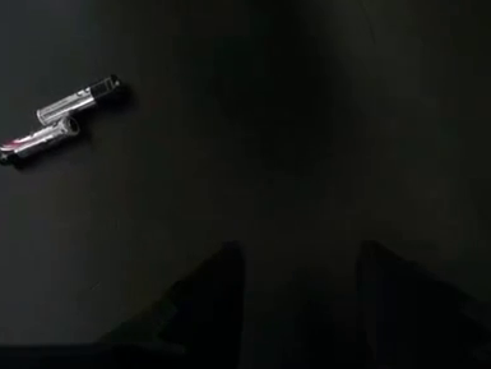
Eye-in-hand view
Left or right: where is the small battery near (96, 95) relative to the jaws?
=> Left.
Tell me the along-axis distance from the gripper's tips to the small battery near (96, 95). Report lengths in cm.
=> 9.5 cm.
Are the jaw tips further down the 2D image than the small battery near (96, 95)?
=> Yes.
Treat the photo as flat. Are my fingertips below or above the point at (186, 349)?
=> Above.
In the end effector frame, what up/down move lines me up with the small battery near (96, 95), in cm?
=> 3.1 cm up.
